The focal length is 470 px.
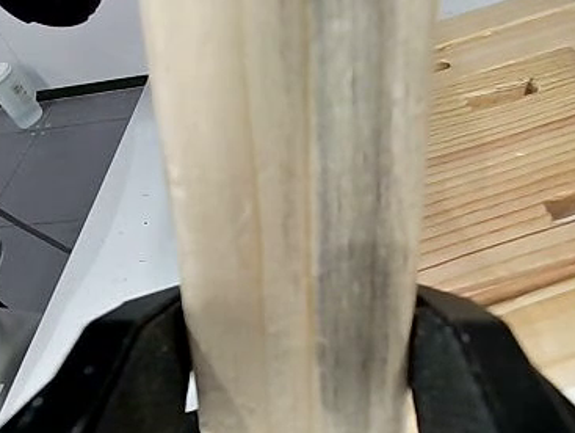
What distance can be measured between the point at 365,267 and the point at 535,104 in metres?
0.212

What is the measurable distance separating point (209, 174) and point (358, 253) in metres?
0.028

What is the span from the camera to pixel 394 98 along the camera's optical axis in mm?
76

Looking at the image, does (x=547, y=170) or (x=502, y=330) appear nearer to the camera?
(x=502, y=330)

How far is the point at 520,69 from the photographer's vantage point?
27.0 cm

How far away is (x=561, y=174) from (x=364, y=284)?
173 millimetres

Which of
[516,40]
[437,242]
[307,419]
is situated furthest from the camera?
[516,40]

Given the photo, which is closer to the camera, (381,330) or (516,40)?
(381,330)

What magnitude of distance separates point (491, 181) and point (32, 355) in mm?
251

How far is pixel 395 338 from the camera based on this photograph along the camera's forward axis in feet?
0.278

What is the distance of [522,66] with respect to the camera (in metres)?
0.272

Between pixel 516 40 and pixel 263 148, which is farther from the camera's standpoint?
pixel 516 40

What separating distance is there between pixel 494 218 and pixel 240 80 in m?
0.162

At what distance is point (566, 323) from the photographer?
0.168m

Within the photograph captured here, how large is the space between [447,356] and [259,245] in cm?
3.6

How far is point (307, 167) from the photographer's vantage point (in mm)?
79

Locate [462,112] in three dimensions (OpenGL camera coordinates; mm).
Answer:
(94, 55, -257)

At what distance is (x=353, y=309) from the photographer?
0.084m

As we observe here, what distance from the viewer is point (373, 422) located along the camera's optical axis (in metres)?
0.090

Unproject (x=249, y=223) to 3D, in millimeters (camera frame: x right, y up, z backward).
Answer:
(-6, -1, -82)

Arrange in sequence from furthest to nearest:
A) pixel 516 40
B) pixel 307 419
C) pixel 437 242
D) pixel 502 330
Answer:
pixel 516 40, pixel 437 242, pixel 307 419, pixel 502 330

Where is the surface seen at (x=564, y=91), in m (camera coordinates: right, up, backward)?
(0.145, 0.065, -0.249)

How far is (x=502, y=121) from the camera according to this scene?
24.5cm
